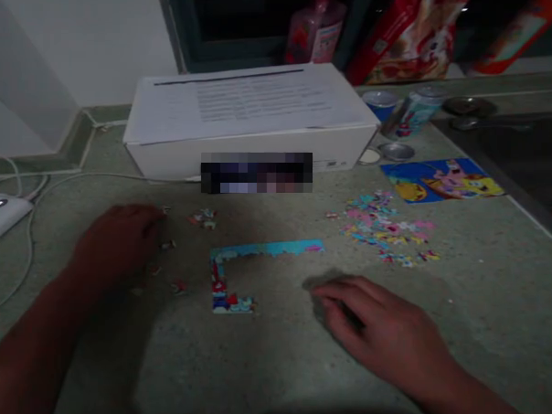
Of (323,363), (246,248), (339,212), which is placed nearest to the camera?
(323,363)

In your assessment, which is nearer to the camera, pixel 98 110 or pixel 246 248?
pixel 246 248

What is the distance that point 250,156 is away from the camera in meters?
0.414

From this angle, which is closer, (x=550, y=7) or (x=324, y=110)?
(x=324, y=110)

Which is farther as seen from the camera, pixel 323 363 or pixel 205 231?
pixel 205 231

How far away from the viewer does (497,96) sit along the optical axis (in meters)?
0.641

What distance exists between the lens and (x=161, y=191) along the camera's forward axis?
442 millimetres

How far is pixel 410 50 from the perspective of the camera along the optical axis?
510 millimetres

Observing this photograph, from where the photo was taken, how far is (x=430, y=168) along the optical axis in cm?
51.1

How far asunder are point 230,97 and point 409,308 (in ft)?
1.346

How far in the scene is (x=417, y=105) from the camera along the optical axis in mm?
478

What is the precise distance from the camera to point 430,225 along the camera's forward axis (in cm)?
44.0

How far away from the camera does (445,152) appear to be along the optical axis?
1.776 feet

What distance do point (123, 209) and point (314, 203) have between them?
275 millimetres

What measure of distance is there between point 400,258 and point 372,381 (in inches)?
6.86

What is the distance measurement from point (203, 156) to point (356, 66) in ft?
1.477

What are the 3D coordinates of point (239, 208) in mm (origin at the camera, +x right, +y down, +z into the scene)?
(-57, 2, 429)

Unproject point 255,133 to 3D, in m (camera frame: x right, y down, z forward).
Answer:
(-0.028, -0.131, 0.368)

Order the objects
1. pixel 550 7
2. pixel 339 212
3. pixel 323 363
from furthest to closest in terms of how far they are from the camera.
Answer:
pixel 550 7, pixel 339 212, pixel 323 363

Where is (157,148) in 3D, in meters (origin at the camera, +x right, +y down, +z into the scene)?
(-0.181, -0.117, 0.400)

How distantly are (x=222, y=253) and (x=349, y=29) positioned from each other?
62.7 centimetres

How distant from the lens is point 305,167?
0.432 metres

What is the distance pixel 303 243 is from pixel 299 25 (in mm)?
473
